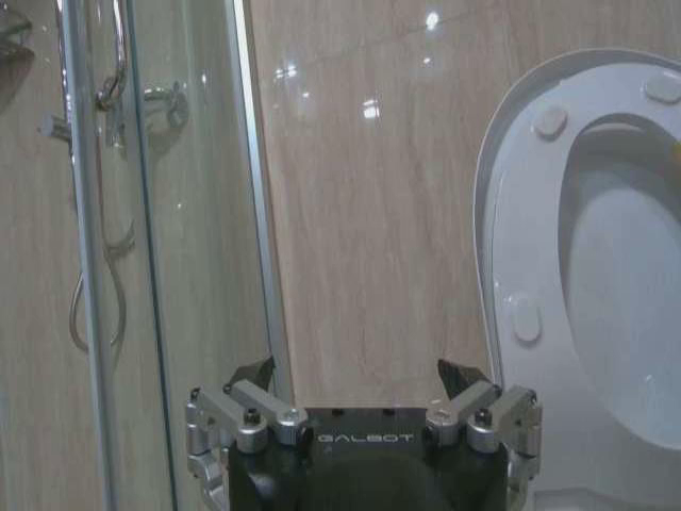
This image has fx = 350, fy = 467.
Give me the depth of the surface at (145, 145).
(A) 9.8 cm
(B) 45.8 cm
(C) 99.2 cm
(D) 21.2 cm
B

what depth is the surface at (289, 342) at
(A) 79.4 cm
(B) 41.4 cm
A

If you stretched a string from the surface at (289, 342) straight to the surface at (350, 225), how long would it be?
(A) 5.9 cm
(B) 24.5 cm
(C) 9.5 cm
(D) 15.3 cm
B

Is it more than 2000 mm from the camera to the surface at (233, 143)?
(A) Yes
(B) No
B

